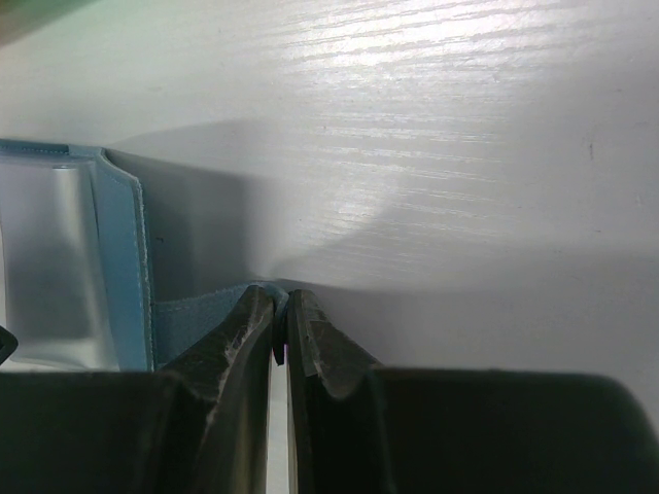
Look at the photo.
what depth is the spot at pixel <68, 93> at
17.2 centimeters
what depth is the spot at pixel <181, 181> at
16.1 centimeters
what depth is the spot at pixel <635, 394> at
12.0 centimeters
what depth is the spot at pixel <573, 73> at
10.6 centimeters
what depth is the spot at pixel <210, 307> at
17.1 centimeters
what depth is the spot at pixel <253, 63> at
13.6 centimeters
